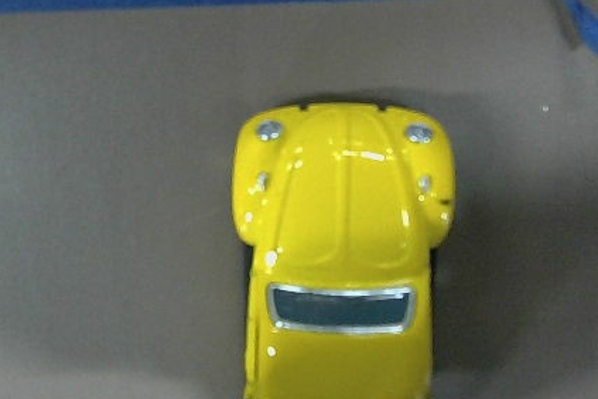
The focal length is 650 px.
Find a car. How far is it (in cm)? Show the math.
Pixel: (342, 187)
Edges: (248, 316), (431, 316)
Size in pixels = 431 - 248 = 183 px
True size: about 3.9 cm
Depth = focal length * true size / size in pixels = 650 * 3.9 / 183 = 13.9 cm
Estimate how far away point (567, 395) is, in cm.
17.5
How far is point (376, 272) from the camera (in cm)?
13.4
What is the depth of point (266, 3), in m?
0.149
